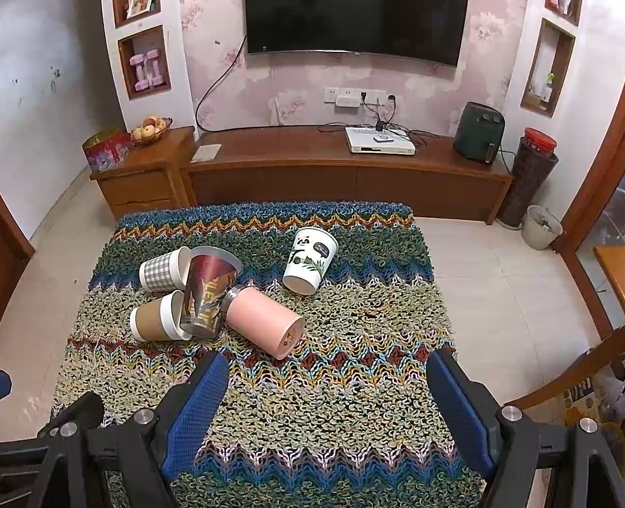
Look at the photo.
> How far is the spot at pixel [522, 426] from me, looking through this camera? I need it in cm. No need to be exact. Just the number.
6
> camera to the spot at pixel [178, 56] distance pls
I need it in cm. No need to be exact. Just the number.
115
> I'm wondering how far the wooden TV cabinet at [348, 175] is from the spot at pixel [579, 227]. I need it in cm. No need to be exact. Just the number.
144
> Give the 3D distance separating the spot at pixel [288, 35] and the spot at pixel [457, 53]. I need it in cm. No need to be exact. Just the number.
85
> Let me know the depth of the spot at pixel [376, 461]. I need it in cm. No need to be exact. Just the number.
29
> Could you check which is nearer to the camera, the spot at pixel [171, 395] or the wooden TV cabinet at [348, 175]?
spot at pixel [171, 395]
